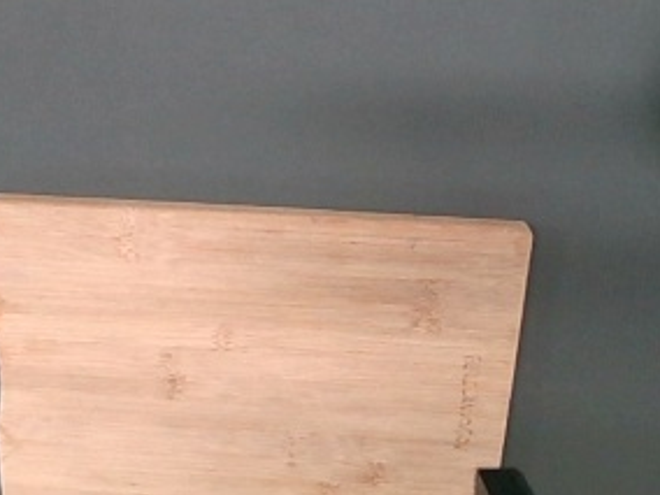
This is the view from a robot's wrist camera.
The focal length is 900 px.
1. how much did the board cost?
can't tell from the photo
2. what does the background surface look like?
it's a plain, dark grey surface.
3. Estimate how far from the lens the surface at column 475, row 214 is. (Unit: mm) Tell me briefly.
Its depth is about 547 mm.
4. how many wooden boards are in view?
there's just one wooden board.
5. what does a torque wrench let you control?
how tightly a bolt is turned
